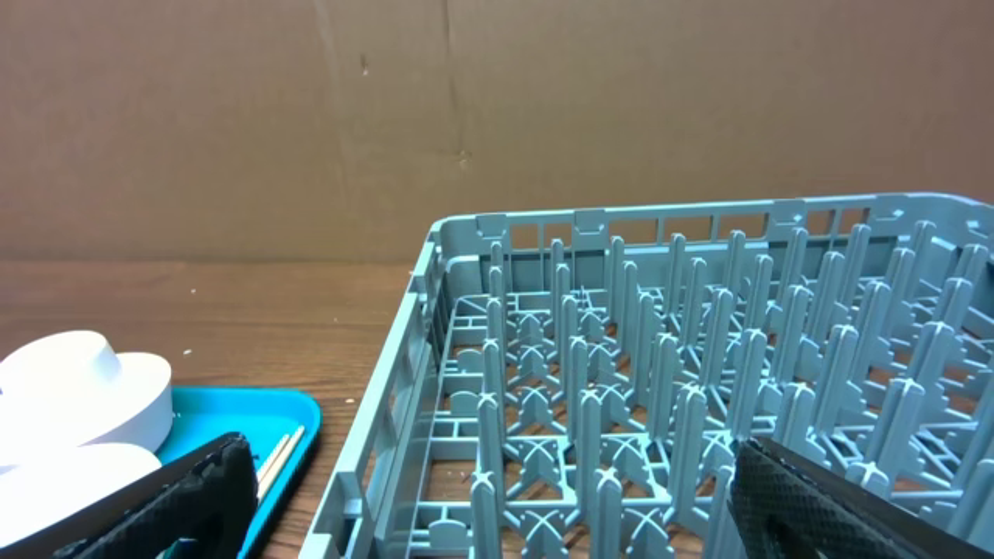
Relative to the gripper, is the grey dish rack @ column 719, row 292 on the left? True or false?

false

Compute the lateral displacement of the teal tray @ column 260, row 412 from the center of the fingertips. A rough figure will do.

185 mm to the left

Looking at this photo, what's the depth of the teal tray @ column 260, row 412? A rough figure will do.

395 mm

Is the grey dish rack @ column 719, row 292 still farther away than 100 mm along the line the tool tip is pointing? True or false?

true

